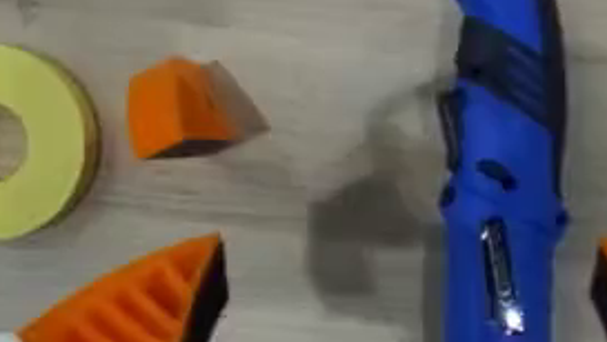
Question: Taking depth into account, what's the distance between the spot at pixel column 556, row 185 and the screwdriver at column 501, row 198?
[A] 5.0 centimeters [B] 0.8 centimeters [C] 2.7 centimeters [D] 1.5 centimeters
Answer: [C] 2.7 centimeters

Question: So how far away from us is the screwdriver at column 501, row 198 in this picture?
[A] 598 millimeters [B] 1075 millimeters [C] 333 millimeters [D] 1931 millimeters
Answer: [C] 333 millimeters

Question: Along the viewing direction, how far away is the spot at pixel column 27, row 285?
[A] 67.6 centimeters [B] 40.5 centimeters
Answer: [B] 40.5 centimeters

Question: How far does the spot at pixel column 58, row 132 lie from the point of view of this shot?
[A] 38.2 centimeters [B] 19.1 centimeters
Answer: [A] 38.2 centimeters

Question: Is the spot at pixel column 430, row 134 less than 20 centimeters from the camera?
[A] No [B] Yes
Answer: [A] No

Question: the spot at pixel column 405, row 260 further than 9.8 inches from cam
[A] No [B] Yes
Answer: [B] Yes

